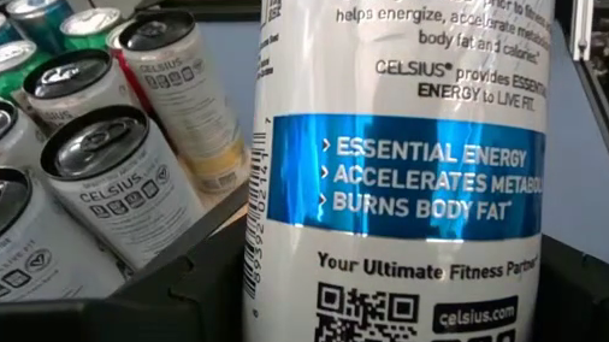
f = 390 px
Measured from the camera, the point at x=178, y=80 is 28.2 cm away.
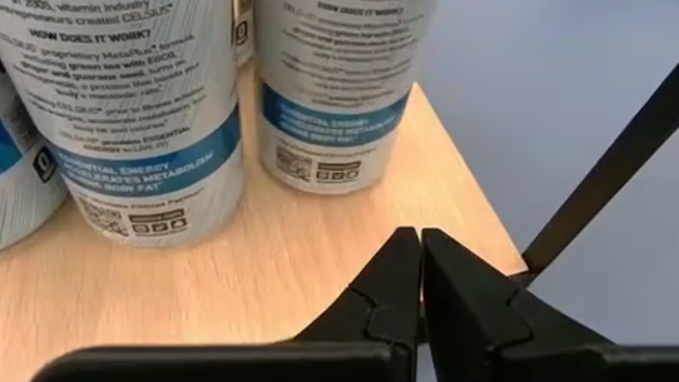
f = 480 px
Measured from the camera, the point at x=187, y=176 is 15.3 cm away.
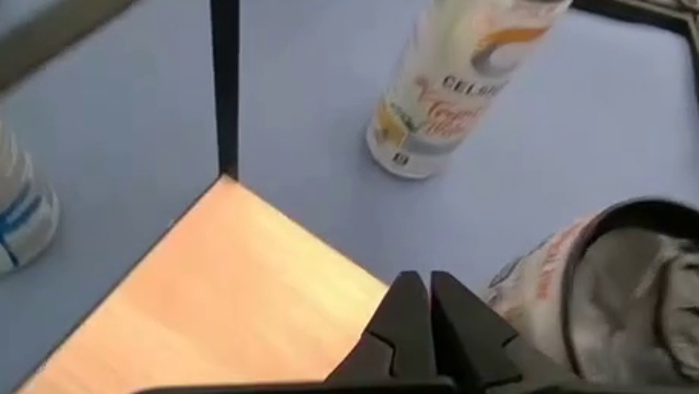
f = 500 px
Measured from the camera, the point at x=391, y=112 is 28.4 cm away.
